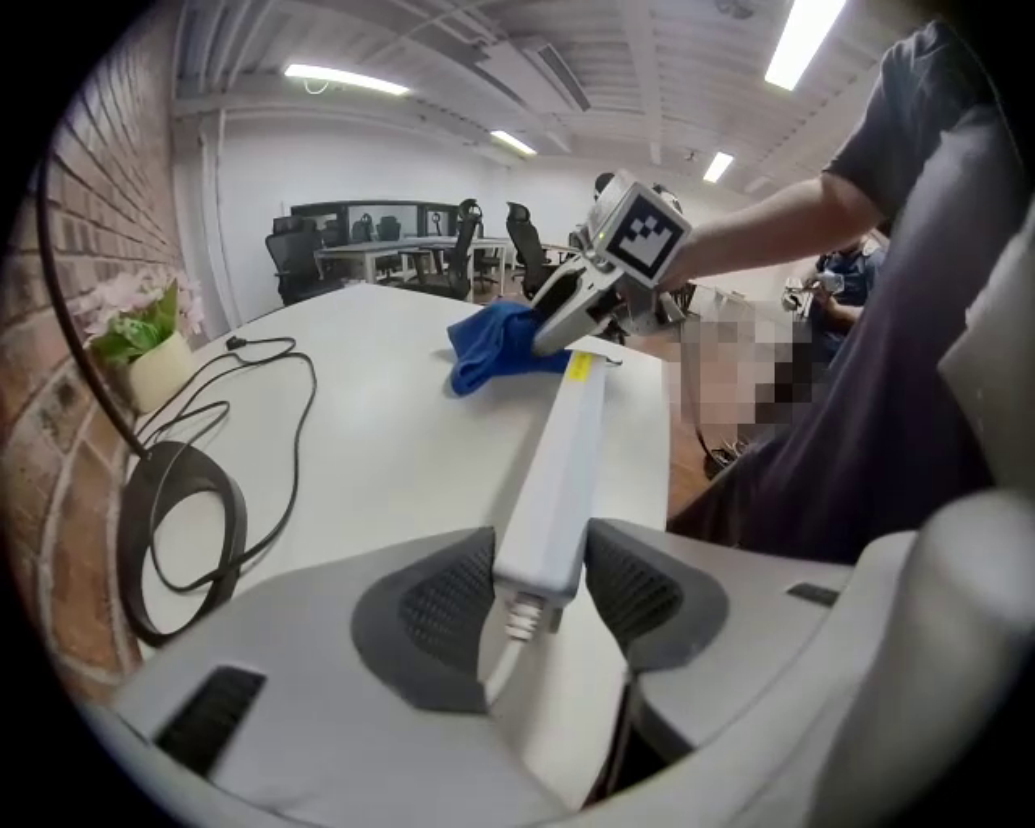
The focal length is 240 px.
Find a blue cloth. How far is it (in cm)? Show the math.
Pixel: (490, 340)
Endpoints: (495, 303), (511, 374)
Apparent size = √((511 − 495)² + (374 − 303)²) = 73 px
Actual size ≈ 8.1 cm
Depth = focal length × actual size / apparent size = 240 × 8.1 / 73 = 26.6 cm
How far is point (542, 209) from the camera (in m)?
3.918
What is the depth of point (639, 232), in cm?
15.5
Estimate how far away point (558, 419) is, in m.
0.142
